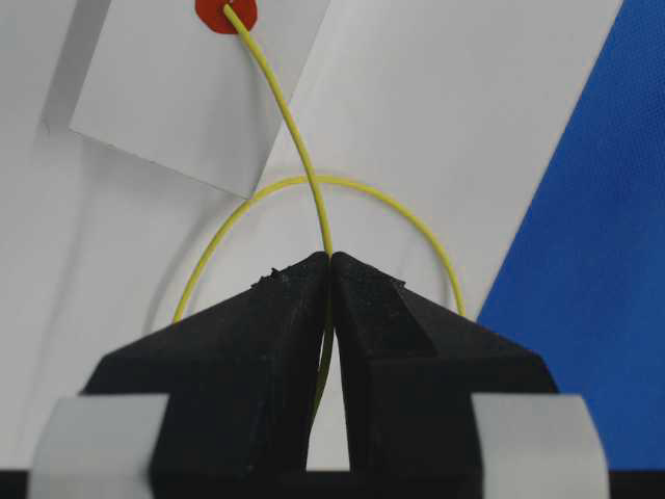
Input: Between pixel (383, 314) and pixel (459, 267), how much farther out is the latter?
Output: Looks like 12.0 cm.
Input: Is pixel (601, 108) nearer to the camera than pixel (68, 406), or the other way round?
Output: Pixel (68, 406) is nearer the lens.
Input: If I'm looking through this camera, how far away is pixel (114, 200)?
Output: Roughly 20.3 cm.
